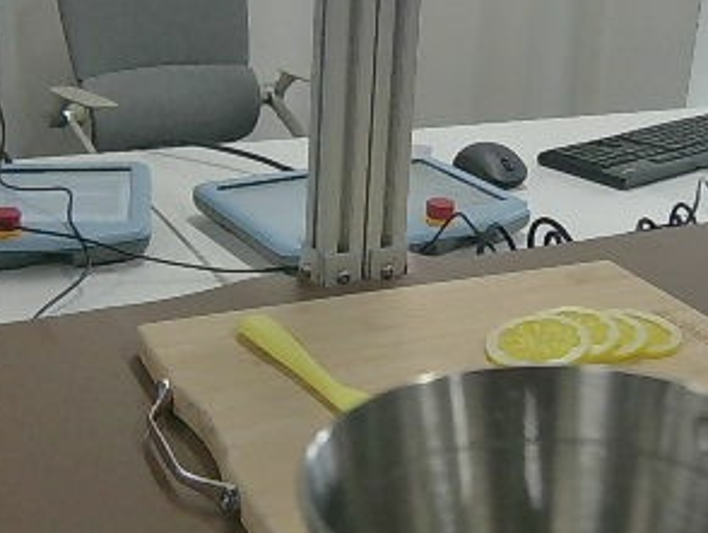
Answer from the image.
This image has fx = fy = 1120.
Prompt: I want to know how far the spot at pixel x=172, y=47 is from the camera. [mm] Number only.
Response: 2435

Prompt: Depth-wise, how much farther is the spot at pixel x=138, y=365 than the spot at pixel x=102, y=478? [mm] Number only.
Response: 106

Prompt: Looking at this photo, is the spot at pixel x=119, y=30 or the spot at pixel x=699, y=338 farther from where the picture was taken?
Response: spot at pixel x=119, y=30

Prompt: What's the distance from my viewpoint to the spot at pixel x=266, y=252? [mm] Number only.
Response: 1041

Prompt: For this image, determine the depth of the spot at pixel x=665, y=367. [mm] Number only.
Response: 613

